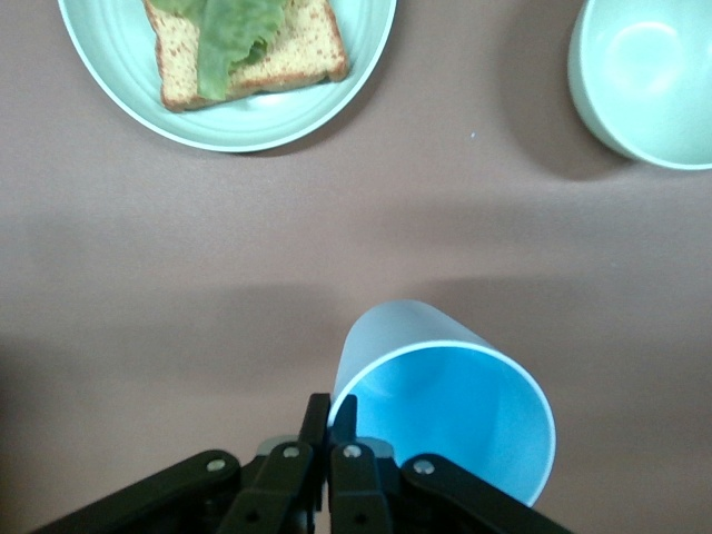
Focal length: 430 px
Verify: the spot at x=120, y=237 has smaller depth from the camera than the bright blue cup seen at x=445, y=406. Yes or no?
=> no
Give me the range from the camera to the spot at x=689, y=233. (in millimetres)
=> Estimated at 297 mm.
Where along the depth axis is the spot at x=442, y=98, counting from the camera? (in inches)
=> Around 11.1 in.
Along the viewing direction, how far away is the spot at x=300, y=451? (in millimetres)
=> 118 mm from the camera.
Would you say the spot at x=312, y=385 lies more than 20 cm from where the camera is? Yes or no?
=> yes
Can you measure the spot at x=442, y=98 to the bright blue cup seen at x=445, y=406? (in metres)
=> Straight line: 0.194 m.
